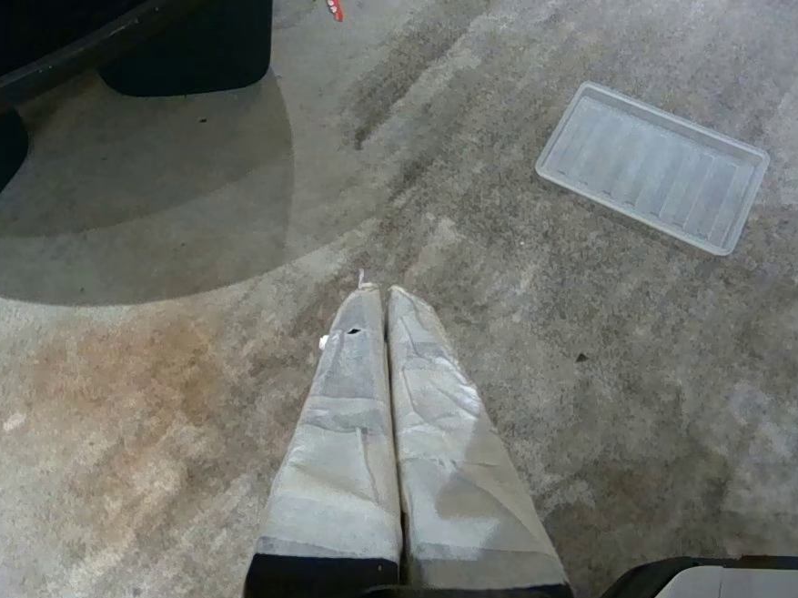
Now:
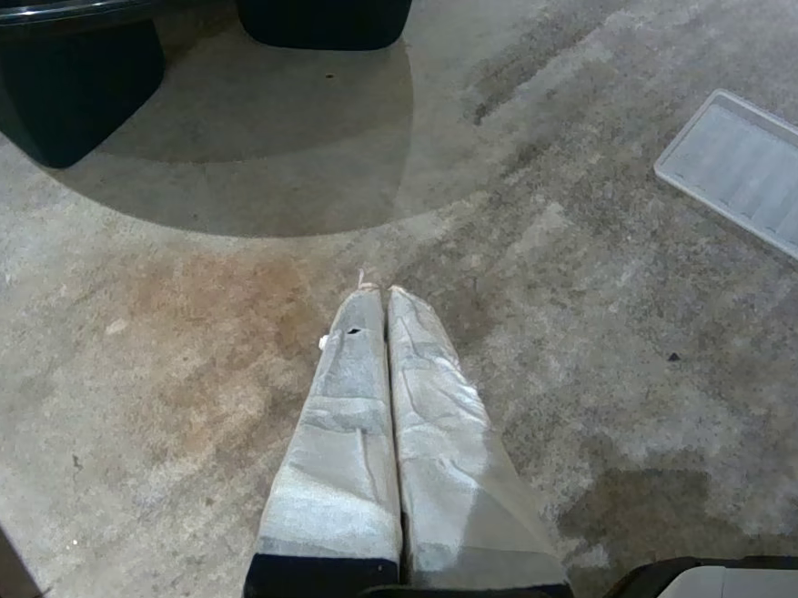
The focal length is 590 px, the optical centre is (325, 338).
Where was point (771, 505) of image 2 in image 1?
[691, 490]
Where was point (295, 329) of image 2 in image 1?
[201, 393]
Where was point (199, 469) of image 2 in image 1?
[122, 558]
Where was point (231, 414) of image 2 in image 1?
[147, 494]
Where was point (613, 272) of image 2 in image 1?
[512, 280]
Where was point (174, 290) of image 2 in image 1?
[70, 372]
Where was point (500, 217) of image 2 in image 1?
[393, 242]
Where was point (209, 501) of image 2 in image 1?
[136, 591]
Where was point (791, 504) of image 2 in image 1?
[710, 486]
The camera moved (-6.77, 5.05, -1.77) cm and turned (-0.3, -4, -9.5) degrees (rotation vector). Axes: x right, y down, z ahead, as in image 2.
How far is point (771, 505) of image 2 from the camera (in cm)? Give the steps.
Same point in image 1: (691, 490)
Lens distortion: small
With the camera's turn undone = (691, 490) rotated by (0.3, 4, 9.5) degrees = (718, 558)
Disparity in x = 718 - 771 = -53 px
Pixels from centre = 718 - 325 = 393 px
Depth = (focal length * move right - pixels from centre * move ahead) / disparity = (590 * (-6.77) - 393 * (-1.77)) / (-53) = (-3994.3 - (-695.61)) / (-53) = -3298.69 / (-53) = 62.2 cm
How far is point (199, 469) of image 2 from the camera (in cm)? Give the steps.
Same point in image 1: (122, 558)
Lens distortion: small
With the camera's turn undone = (122, 558) rotated by (0.3, 4, 9.5) degrees = (135, 517)
Disparity in x = 135 - 199 = -64 px
Pixels from centre = 135 - 325 = -190 px
Depth = (focal length * move right - pixels from centre * move ahead) / disparity = (590 * (-6.77) - (-190) * (-1.77)) / (-64) = (-3994.3 - 336.3) / (-64) = -4330.6 / (-64) = 67.7 cm
